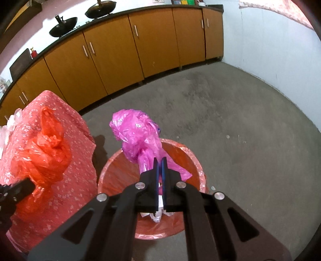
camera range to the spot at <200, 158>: 58.0 cm
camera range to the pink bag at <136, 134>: 12.8 cm
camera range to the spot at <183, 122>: 75.4 cm
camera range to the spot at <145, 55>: 96.1 cm
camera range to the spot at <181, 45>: 102.6 cm
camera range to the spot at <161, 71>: 114.9 cm
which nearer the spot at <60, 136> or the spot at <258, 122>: the spot at <60, 136>
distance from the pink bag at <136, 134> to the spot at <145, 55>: 108.5 cm
